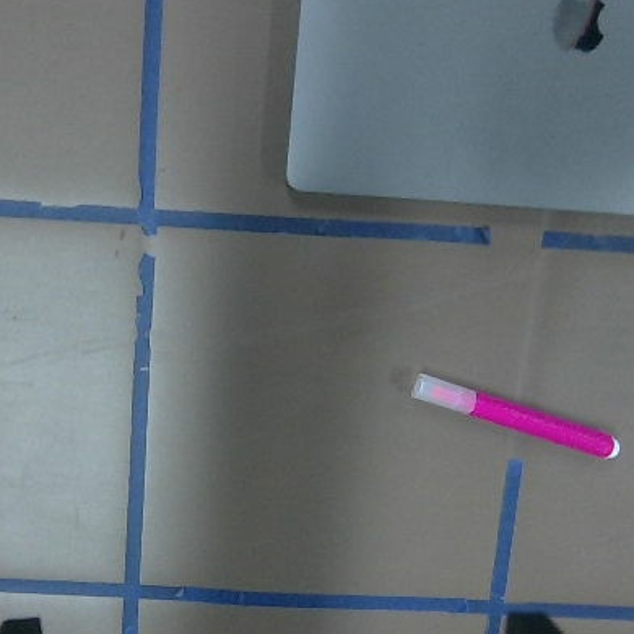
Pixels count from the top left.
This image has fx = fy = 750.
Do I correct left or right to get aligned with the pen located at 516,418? right
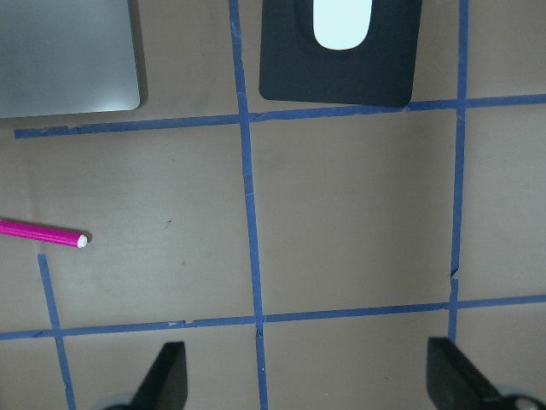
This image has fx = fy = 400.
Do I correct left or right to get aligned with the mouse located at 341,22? right
